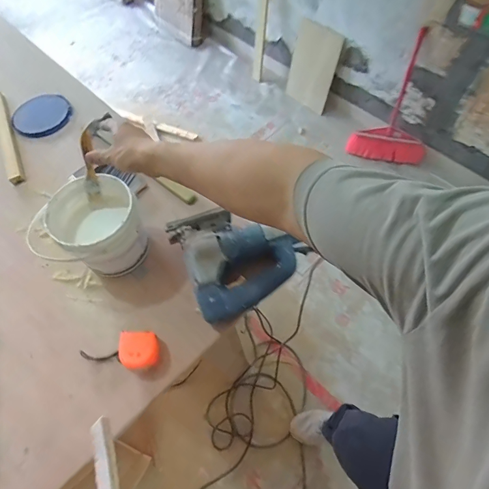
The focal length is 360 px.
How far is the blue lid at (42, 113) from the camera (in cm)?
97.6
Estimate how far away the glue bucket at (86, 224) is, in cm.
70.6
